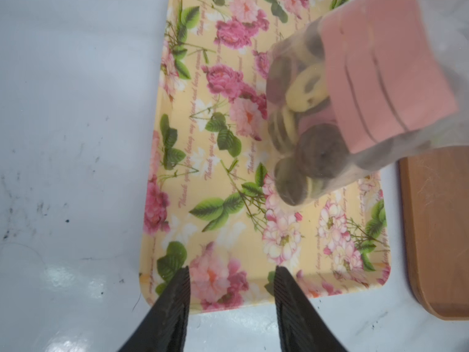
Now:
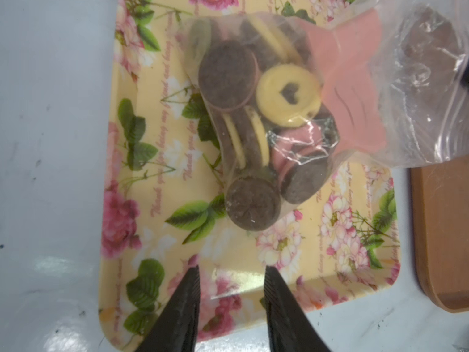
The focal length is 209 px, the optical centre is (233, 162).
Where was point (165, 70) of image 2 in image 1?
[194, 94]
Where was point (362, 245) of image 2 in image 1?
[356, 248]
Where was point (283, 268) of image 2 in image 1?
[285, 261]
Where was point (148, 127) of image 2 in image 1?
[179, 136]
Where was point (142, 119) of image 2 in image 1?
[175, 130]
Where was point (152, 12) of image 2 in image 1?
[186, 50]
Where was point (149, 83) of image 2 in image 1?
[181, 103]
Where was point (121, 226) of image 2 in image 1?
[157, 212]
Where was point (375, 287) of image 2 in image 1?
[367, 285]
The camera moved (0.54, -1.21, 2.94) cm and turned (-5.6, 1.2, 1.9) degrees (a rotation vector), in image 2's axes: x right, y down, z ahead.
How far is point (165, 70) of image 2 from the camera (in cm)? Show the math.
Match in image 1: (194, 94)
Lens distortion: small, but non-square pixels can throw off triangulation
Depth by eye ≈ 12.8 cm
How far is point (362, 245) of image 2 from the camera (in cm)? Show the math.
Match in image 1: (356, 248)
Lens distortion: small, but non-square pixels can throw off triangulation
Depth by eye ≈ 17.2 cm
